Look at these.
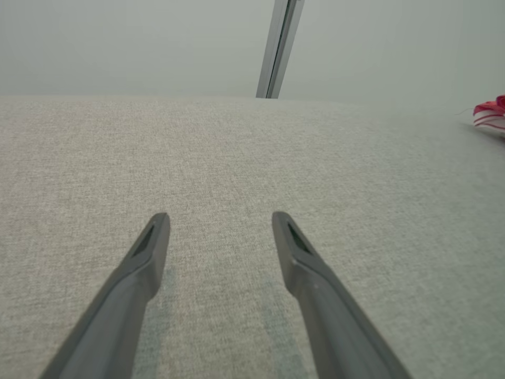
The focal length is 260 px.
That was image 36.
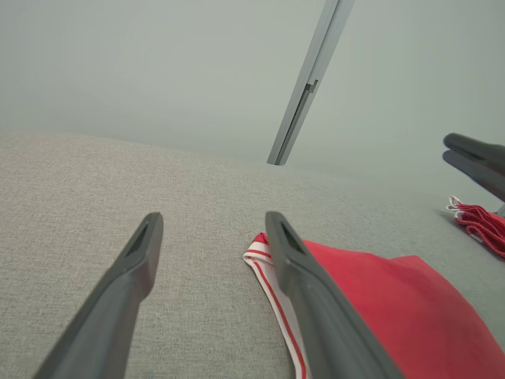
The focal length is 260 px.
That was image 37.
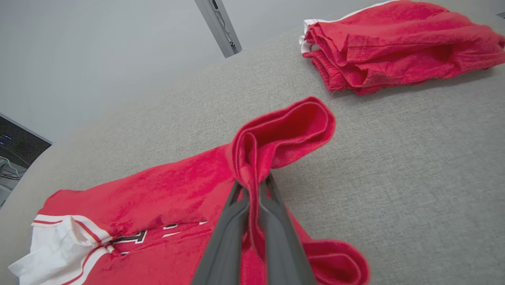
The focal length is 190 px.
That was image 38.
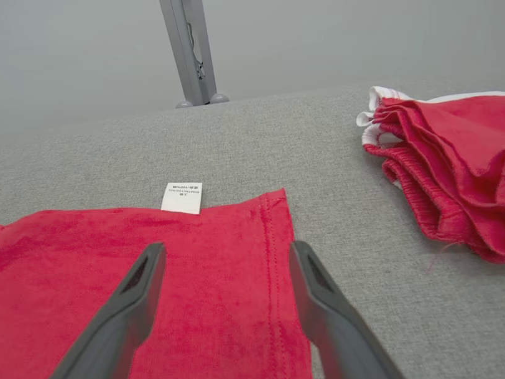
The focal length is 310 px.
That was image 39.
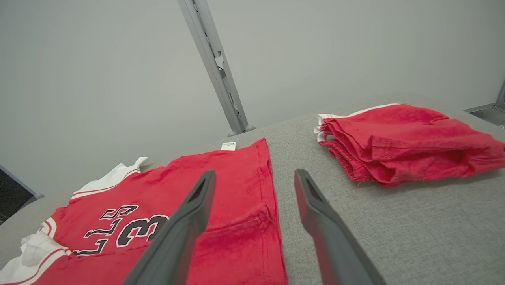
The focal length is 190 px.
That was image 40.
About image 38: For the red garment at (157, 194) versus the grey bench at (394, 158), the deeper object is the red garment.
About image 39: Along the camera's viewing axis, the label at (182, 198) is 8 inches out.
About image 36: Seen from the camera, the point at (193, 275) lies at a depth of 5 inches.
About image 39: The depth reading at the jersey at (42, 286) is 7 inches.
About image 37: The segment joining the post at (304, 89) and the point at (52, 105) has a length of 27 inches.
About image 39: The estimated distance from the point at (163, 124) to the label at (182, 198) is 6 inches.
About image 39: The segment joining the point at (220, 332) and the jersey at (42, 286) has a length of 5 inches.
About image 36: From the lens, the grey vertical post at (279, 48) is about 24 inches away.
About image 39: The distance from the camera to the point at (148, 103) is 25 inches.
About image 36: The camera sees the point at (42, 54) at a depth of 18 inches.
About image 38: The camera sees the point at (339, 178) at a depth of 7 inches.
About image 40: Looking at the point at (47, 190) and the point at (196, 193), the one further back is the point at (47, 190).
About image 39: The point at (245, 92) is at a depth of 25 inches.
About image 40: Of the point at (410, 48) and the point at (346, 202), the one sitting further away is the point at (410, 48).
